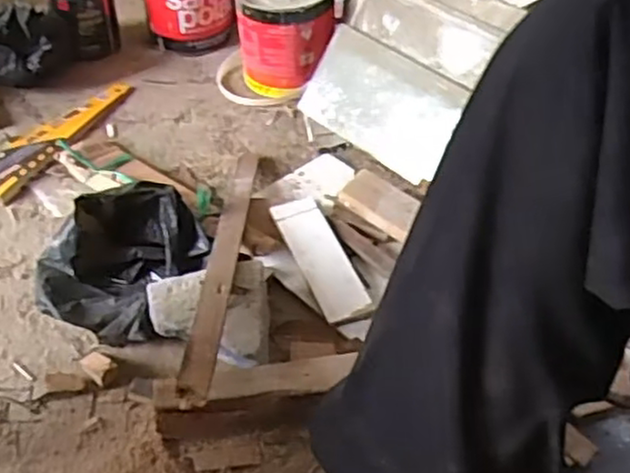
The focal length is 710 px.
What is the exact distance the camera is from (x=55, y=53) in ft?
3.44

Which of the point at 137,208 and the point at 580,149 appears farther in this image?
the point at 137,208

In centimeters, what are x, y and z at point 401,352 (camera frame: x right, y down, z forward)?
(5.6, 7.5, 46.2)

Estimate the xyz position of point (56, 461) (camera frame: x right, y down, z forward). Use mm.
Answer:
(-252, 219, 689)

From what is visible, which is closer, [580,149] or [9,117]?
[580,149]

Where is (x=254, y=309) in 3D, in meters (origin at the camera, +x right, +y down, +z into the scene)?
(-0.064, 0.076, 0.742)

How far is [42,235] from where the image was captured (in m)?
0.89

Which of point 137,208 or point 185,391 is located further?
point 137,208

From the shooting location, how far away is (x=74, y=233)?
0.80 m

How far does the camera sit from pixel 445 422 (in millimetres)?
435

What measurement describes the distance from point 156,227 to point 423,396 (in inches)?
18.94

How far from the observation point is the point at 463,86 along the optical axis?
0.95 metres

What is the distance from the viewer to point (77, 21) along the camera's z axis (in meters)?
1.11

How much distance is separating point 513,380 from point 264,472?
35.0 cm

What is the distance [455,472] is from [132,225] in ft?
1.76

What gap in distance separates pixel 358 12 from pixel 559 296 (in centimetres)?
75.8

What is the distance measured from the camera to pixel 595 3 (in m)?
0.31

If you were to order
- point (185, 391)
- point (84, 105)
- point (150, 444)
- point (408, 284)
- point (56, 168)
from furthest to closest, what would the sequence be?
point (84, 105), point (56, 168), point (150, 444), point (185, 391), point (408, 284)

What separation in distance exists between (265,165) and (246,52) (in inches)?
8.04

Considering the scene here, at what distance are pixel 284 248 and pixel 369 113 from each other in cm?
25.3

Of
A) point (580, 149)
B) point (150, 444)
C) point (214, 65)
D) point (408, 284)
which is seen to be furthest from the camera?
point (214, 65)

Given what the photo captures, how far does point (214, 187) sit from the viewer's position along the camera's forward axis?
0.97m

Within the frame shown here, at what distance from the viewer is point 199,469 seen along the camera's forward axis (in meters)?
0.69
